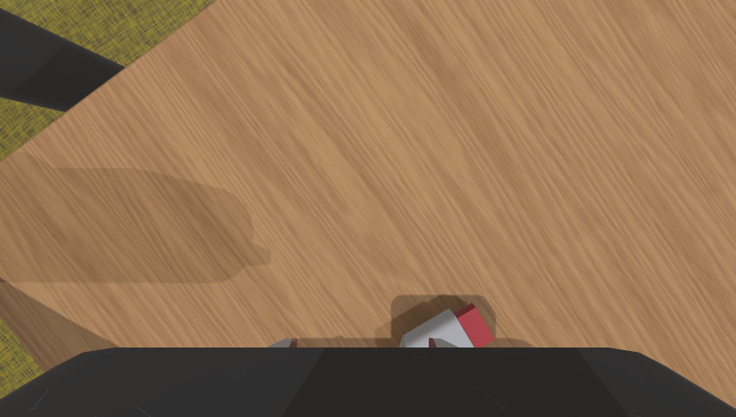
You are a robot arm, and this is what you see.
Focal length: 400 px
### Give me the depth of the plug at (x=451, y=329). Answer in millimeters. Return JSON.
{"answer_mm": 228}

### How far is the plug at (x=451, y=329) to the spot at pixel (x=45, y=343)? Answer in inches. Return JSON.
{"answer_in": 9.8}

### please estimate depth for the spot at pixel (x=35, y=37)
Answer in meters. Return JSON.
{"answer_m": 0.424}

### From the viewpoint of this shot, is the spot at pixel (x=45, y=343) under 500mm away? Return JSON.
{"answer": true}

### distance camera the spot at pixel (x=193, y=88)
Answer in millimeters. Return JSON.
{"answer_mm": 239}

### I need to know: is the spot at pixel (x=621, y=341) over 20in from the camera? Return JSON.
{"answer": false}

